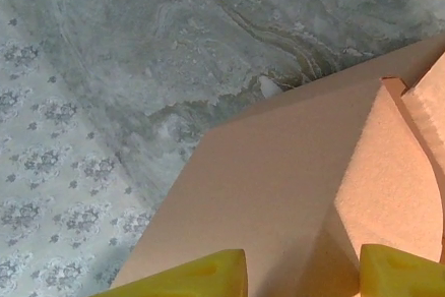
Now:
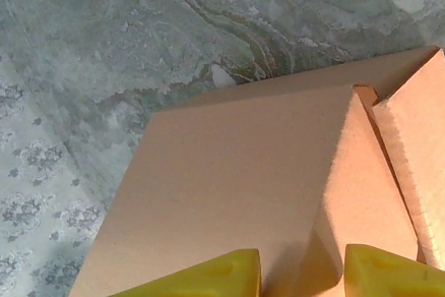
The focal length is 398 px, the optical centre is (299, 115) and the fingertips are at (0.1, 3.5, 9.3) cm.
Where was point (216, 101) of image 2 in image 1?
[262, 109]
